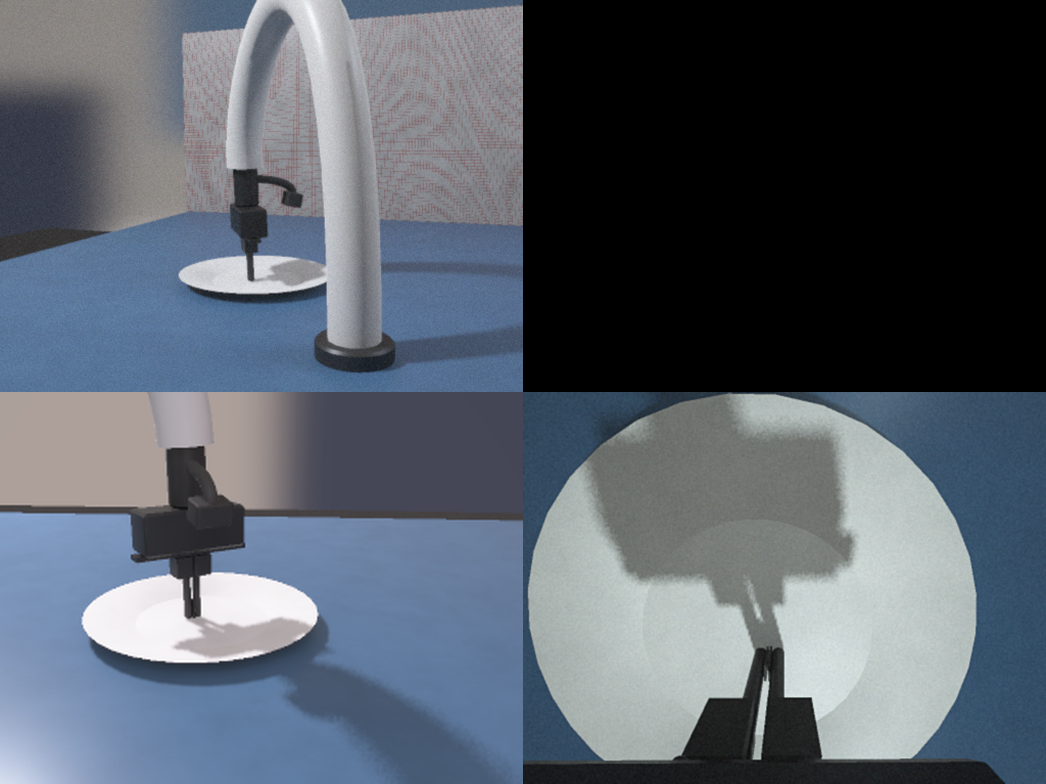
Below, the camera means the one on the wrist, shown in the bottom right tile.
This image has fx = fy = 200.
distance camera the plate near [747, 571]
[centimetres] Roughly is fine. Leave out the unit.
12
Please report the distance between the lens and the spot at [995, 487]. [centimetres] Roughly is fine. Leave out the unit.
12
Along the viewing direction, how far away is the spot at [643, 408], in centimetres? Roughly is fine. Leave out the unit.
11
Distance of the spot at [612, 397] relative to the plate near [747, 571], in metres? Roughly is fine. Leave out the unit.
0.12
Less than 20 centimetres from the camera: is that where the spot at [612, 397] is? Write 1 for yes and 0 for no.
1
